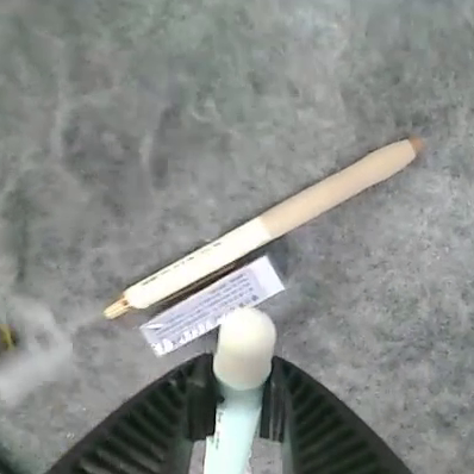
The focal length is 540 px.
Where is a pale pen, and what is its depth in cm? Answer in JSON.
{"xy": [241, 345], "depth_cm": 12.1}
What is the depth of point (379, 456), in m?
0.099
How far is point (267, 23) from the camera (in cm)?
19.9
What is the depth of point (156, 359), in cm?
24.1
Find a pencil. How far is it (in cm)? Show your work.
Location: (263, 228)
Edge pixels: (104, 316), (418, 144)
Span in the image = sqrt((418 - 104)^2 + (316 - 144)^2) = 358 px
True span: about 15.0 cm
Depth = focal length * true span / span in the image = 540 * 15.0 / 358 = 22.6 cm
